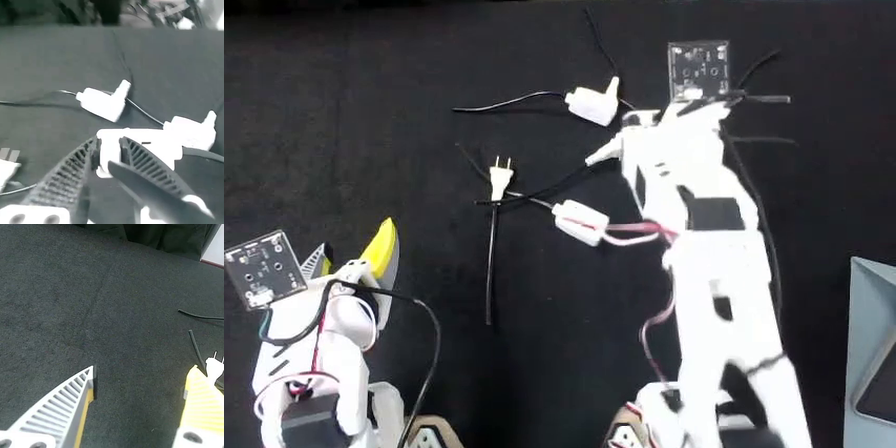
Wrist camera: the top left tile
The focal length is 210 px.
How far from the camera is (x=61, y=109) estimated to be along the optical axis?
0.956 feet

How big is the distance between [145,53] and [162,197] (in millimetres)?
288

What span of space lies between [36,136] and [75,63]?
0.125 meters

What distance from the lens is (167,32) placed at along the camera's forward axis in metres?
0.353

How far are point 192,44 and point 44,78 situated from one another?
23.8 cm

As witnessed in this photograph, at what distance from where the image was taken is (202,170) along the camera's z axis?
9.72 inches

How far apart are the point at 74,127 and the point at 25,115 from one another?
69 millimetres

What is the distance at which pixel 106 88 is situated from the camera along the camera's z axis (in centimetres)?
30.5

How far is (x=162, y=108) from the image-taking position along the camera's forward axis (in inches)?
11.26

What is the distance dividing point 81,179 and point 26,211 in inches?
0.97

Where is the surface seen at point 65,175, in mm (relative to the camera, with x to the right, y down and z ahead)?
(-20, 27, 93)

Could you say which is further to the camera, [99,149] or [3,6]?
[3,6]

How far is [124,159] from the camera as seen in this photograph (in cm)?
11.1

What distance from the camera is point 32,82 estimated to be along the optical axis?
12.38 inches

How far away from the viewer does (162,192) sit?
0.251 feet

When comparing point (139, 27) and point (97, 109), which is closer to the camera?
point (97, 109)

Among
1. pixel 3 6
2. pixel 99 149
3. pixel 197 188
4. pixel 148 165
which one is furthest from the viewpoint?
pixel 3 6

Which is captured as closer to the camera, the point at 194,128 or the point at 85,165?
the point at 85,165

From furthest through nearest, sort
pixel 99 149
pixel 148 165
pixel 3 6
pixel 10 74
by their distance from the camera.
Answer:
pixel 3 6, pixel 10 74, pixel 99 149, pixel 148 165

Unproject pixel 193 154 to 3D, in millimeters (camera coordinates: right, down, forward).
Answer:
(100, 52, 254)

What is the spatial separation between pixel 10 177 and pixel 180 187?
22.6cm

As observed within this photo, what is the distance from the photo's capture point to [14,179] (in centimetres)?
25.1

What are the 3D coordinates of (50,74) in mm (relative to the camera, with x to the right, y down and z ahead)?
(-91, -56, 320)
